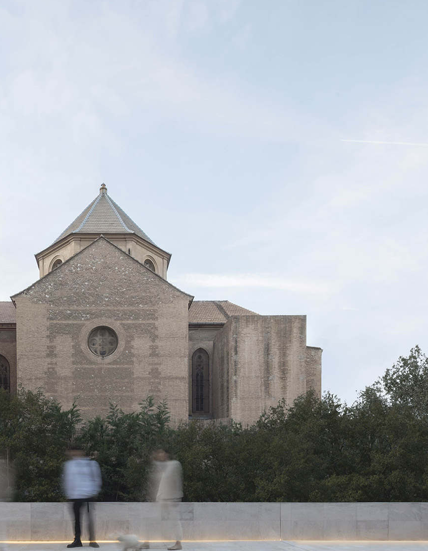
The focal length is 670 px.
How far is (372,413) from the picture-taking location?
16843 mm

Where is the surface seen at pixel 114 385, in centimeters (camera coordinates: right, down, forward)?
(-454, 504, 3063)

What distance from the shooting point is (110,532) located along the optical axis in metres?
12.3

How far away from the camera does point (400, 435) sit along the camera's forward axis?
1660cm

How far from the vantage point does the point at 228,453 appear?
15957 millimetres

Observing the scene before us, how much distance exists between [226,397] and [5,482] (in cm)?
1841

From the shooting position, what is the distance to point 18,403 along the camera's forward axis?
19.6m

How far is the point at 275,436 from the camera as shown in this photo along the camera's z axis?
16830mm

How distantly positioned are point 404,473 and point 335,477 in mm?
1700

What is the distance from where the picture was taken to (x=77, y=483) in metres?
10.7

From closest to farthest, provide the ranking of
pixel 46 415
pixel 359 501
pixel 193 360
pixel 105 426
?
pixel 359 501
pixel 46 415
pixel 105 426
pixel 193 360

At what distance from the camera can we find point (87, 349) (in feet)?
101

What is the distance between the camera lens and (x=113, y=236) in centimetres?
3886

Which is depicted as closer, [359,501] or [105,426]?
[359,501]

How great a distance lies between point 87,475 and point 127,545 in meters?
1.25

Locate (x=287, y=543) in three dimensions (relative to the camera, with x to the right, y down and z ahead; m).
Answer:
(1.36, 4.92, 12.24)

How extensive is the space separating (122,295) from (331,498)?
18173 mm

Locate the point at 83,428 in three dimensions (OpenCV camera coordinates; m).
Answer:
(-4.62, 5.44, 23.74)

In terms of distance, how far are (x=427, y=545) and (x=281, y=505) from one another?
109 inches

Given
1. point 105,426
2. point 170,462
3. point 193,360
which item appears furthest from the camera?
point 193,360

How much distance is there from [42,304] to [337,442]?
60.9 ft

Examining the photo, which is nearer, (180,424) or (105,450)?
(105,450)
